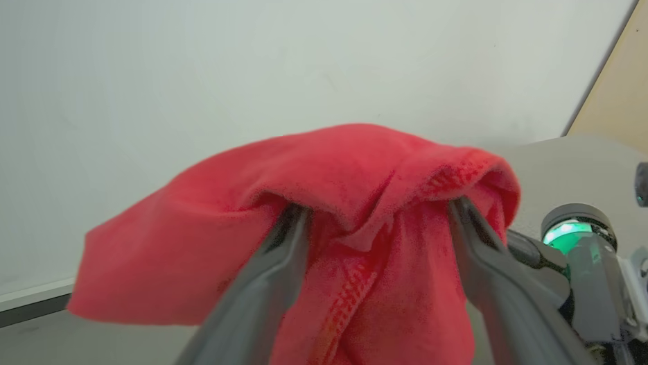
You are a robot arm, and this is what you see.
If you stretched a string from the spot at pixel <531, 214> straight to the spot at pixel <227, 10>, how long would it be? 60.7cm.
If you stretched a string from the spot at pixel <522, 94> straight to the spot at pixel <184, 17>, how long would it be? 108.3cm.
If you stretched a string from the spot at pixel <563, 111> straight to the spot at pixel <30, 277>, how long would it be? 181.0cm.
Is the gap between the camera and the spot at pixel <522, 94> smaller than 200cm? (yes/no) Yes.
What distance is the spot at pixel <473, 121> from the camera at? 104.6cm.
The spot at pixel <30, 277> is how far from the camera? 61.2cm.
